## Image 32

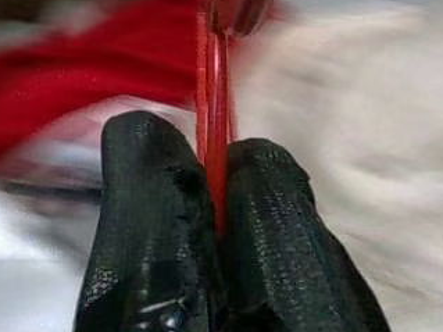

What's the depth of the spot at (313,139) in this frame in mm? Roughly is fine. 280mm
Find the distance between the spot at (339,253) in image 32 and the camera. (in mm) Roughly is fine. 71mm
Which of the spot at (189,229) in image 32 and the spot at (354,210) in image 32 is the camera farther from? the spot at (354,210) in image 32
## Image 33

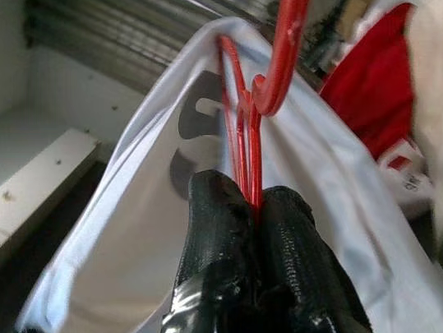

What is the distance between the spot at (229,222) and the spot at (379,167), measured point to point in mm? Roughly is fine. 261mm
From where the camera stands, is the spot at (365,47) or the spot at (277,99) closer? the spot at (277,99)
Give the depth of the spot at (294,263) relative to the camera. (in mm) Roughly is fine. 64mm
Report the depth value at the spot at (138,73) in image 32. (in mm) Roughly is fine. 373mm
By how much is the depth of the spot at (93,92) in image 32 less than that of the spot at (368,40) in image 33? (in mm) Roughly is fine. 83mm
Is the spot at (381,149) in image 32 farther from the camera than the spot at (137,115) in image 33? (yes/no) yes
